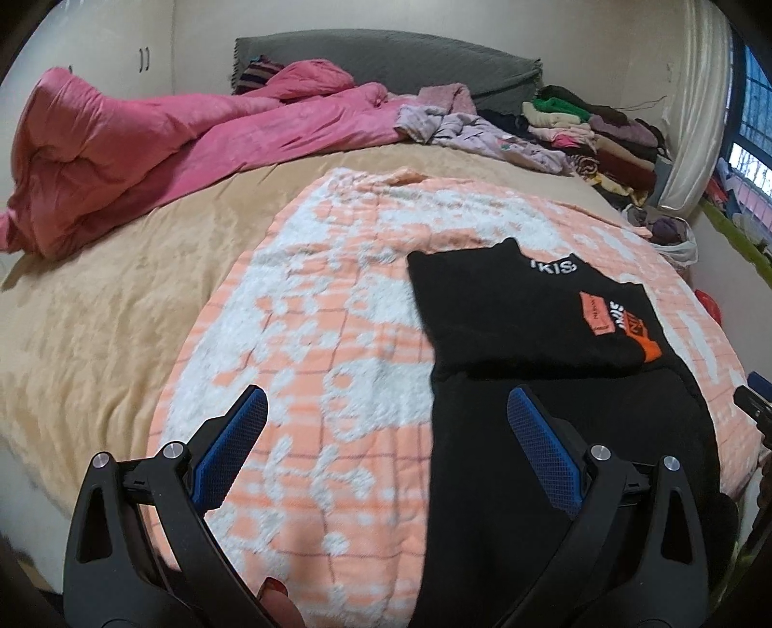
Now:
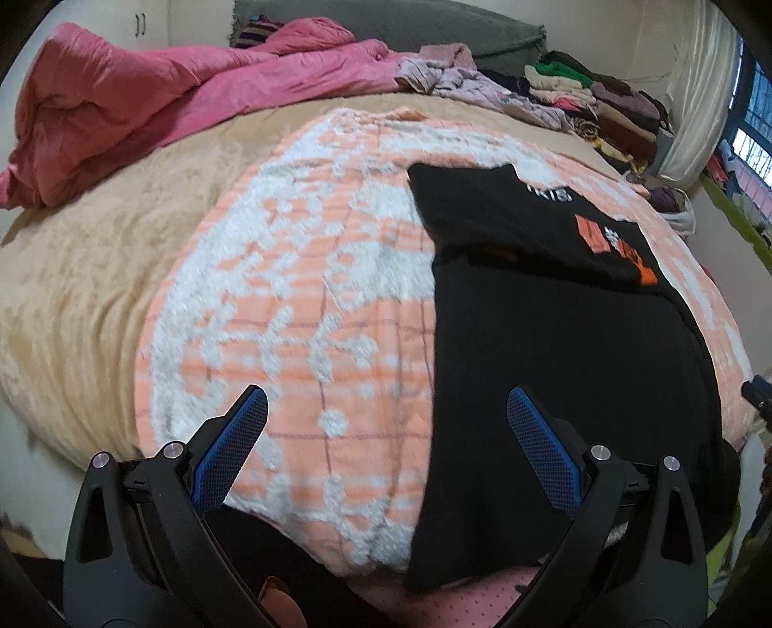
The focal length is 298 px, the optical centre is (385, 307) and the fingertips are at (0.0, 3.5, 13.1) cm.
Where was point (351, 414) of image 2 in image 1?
[351, 536]
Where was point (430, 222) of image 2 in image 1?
[429, 331]
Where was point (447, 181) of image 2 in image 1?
[447, 273]
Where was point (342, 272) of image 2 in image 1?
[339, 396]
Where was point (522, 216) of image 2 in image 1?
[523, 310]
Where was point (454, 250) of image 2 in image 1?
[453, 368]
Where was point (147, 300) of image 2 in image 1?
[149, 408]
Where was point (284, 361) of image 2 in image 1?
[286, 489]
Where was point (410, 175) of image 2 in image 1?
[409, 262]
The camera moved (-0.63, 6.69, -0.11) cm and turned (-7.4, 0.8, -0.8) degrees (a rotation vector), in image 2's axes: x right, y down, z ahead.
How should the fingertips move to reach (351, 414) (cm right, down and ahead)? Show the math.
Match in image 1: (351, 536)
Lens distortion: too large to triangulate
Depth ≈ 17.2 cm
Right of the camera ≈ -2.1 cm
Down from the camera ≈ 6.5 cm
From the fingertips = (right, down, depth) - fingertips = (-2.1, 6.5, 17.2) - (0.0, 3.5, 13.1) = (-2.1, 3.0, 4.1) cm
If I closed now, would that point be between the fingertips? no
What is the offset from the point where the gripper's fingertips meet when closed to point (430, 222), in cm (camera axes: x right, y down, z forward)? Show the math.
Match in image 1: (429, 331)
Lens distortion: small
Corrected for the turn = (429, 331) rotated by (7.4, -0.8, 0.8) degrees = (425, 293)
Shift in y = 293 - 222 = 71 px
Pixels from centre = 293 - 307 = -14 px
Depth = (focal length × move down - pixels from centre × move ahead) / shift = (298 × 6.69 - (-14) × (-0.11)) / 71 = (1993.62 - 1.54) / 71 = 1992.08 / 71 = 28.1 cm
Right of the camera ≈ 4.4 cm
Down from the camera ≈ -8.3 cm
From the fingertips = (right, down, depth) - fingertips = (4.4, -8.3, 28.1) - (0.0, 3.5, 13.1) = (4.4, -11.8, 15.0) cm
If I closed now, would that point be between the fingertips? no
